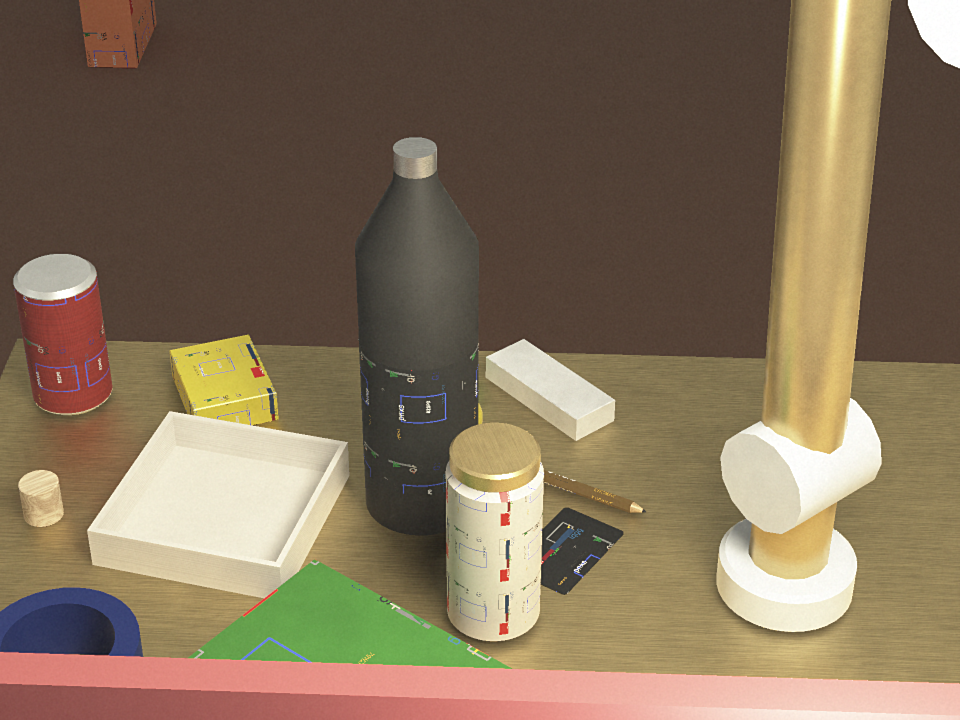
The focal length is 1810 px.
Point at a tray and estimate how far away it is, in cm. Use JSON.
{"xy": [220, 505], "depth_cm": 140.7}
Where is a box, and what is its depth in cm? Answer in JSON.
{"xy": [224, 381], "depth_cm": 149.8}
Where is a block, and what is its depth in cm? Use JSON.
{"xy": [550, 389], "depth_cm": 150.0}
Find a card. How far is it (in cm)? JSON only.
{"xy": [573, 548], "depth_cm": 137.1}
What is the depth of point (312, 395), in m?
1.53
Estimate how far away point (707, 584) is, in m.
1.34
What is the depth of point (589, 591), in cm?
133.3
